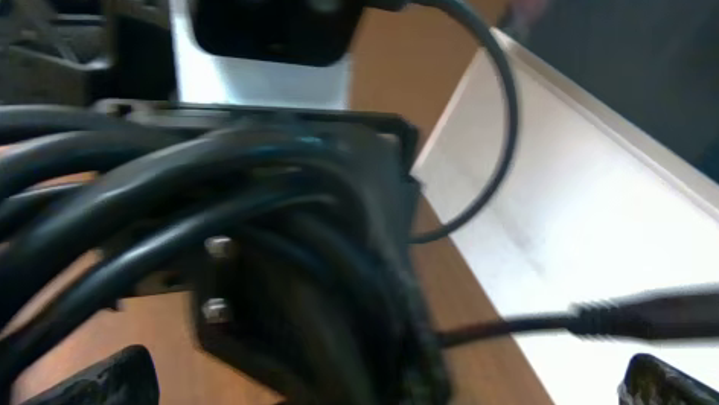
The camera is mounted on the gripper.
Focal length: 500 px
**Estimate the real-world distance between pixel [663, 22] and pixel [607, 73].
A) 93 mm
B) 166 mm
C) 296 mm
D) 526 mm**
B)

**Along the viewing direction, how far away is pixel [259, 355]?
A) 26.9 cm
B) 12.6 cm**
B)

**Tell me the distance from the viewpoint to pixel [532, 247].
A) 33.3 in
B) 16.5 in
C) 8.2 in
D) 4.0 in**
A)

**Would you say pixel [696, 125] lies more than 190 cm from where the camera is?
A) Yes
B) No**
B)

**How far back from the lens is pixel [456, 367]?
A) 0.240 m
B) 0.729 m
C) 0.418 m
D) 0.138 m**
B)

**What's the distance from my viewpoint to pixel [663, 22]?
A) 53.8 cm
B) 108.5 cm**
B)

